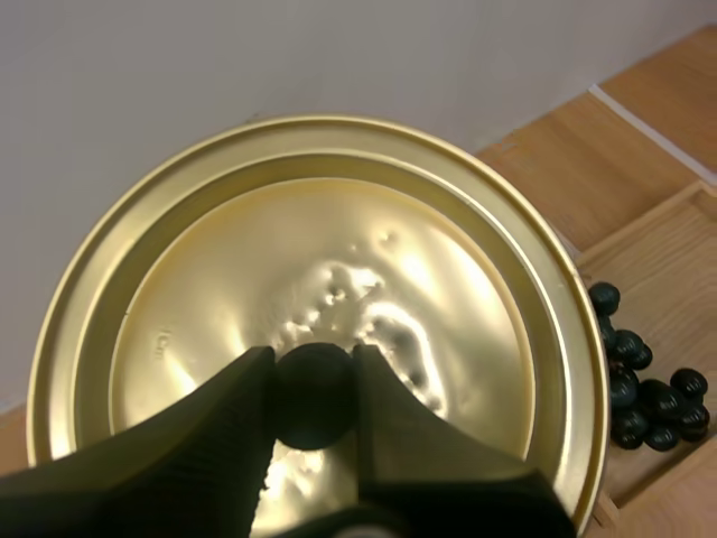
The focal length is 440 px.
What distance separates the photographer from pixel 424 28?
0.951 ft

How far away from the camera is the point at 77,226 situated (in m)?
0.259

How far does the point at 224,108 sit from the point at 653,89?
466 mm

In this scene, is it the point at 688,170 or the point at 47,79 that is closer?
the point at 47,79

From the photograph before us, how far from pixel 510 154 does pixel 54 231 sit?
394 millimetres

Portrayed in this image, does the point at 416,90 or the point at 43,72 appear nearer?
the point at 43,72

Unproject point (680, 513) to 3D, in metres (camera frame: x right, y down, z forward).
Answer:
(0.213, 0.167, 0.293)

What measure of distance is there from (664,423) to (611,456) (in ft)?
0.154

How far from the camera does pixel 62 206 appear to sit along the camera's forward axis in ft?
0.798

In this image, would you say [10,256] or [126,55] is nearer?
[126,55]

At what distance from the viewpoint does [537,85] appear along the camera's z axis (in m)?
0.419

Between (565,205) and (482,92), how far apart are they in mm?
133

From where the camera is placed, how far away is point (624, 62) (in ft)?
1.568

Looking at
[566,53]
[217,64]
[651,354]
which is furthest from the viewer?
[566,53]

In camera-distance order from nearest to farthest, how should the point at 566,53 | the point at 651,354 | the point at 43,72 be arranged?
the point at 43,72 → the point at 651,354 → the point at 566,53

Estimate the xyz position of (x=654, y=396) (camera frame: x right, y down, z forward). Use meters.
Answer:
(0.185, 0.082, 0.277)

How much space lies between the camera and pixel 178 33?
0.207 metres

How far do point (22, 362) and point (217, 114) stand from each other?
24.3 centimetres

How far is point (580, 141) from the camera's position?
446 millimetres

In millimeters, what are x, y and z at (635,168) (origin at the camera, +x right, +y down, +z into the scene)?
(265, -98, 426)

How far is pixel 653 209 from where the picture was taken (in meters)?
0.404

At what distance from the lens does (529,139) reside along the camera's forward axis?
0.452 meters

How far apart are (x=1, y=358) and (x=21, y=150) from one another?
7.23 inches
